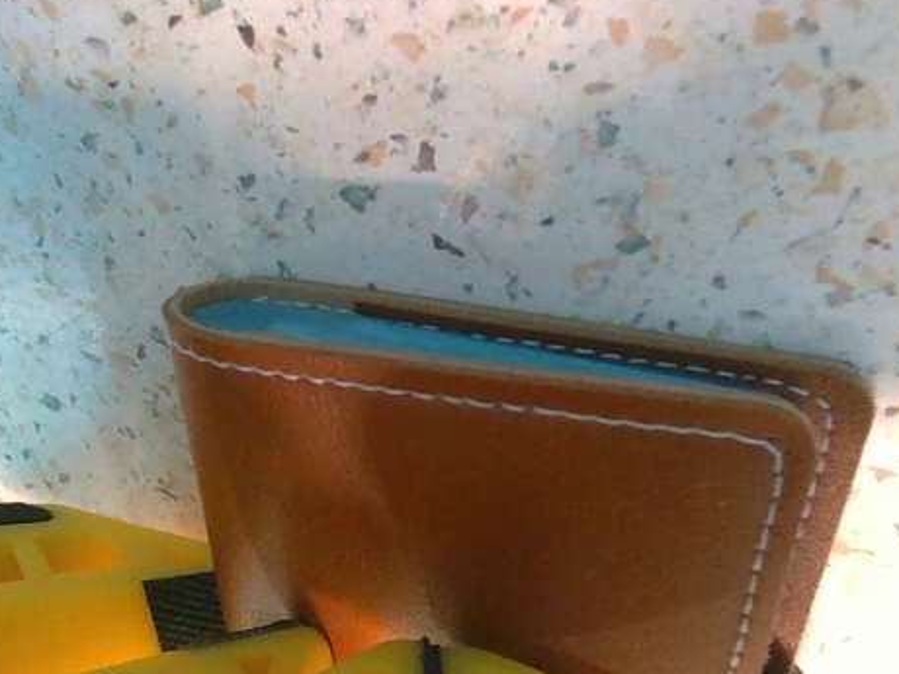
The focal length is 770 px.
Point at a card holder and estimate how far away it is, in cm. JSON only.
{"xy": [595, 505], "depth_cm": 7.8}
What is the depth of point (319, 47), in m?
0.083
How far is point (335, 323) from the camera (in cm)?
9.2
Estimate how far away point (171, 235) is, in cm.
10.2
